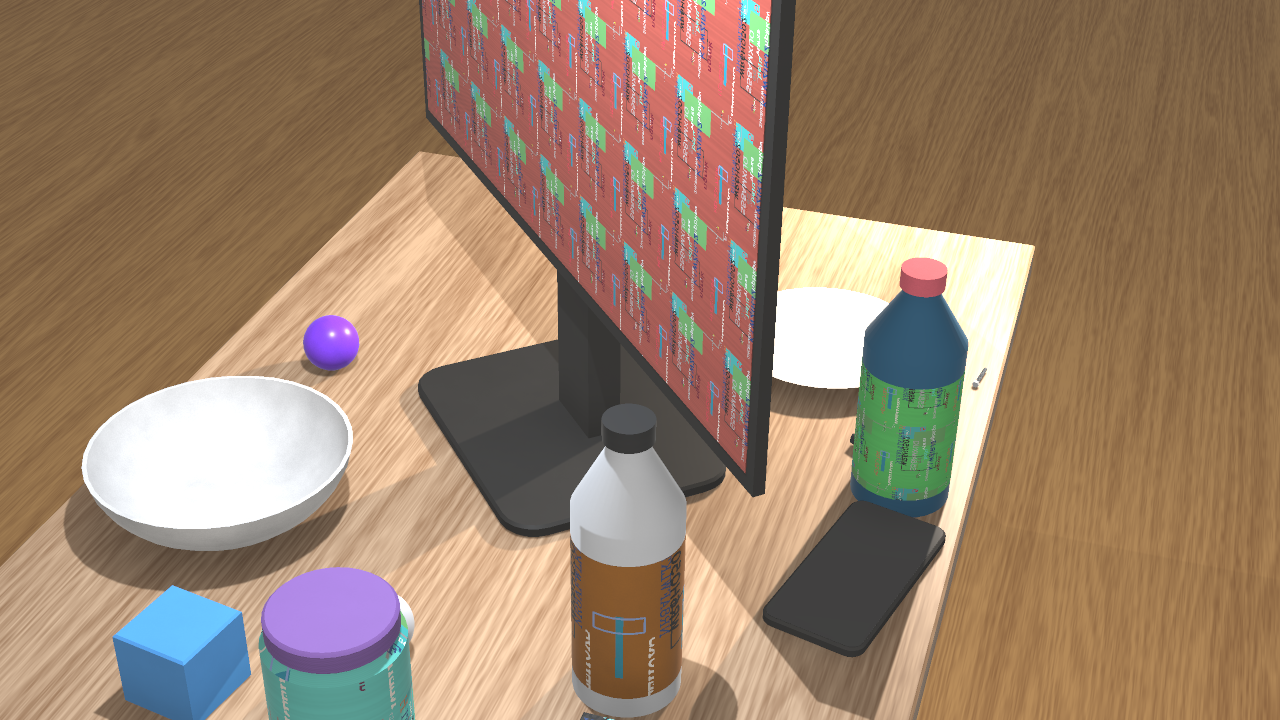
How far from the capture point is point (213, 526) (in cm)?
107.2

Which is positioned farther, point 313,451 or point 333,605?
point 313,451

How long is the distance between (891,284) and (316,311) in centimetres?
48.3

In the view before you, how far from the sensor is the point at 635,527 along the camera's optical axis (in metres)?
0.932

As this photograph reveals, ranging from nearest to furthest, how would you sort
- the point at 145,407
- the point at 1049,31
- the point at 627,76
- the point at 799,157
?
the point at 627,76, the point at 145,407, the point at 799,157, the point at 1049,31

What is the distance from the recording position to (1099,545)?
2648mm

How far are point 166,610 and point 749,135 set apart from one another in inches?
17.57

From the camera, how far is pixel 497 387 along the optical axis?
4.214ft

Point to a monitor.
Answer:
(627, 227)

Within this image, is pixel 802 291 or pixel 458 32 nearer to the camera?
pixel 458 32

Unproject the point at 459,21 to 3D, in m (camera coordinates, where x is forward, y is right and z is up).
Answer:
(1.259, -0.134, 0.251)

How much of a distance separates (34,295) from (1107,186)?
2.246m

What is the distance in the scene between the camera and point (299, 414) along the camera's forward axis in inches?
47.72

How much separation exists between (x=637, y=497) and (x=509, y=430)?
1.050ft

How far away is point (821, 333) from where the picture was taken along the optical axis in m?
1.368

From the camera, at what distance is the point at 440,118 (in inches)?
53.44

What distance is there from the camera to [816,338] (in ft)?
4.465

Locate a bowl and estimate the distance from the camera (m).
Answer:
[218, 461], 1.208 m

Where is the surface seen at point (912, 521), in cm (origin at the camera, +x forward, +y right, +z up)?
(115.3, 18.5, -11.0)
